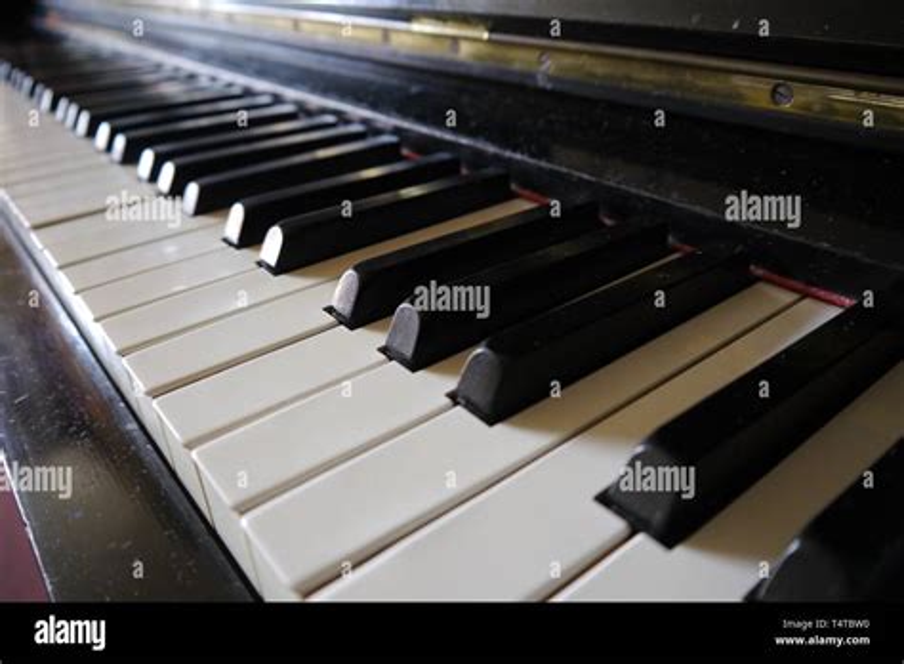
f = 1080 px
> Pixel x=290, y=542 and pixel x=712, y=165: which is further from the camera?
pixel x=712, y=165
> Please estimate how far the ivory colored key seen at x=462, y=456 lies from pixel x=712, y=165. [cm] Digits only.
11.9
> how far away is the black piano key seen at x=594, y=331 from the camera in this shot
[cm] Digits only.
26.7
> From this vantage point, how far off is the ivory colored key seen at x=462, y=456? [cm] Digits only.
24.0
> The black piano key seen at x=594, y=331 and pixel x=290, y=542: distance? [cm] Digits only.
9.3
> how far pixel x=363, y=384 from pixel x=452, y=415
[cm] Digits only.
2.6
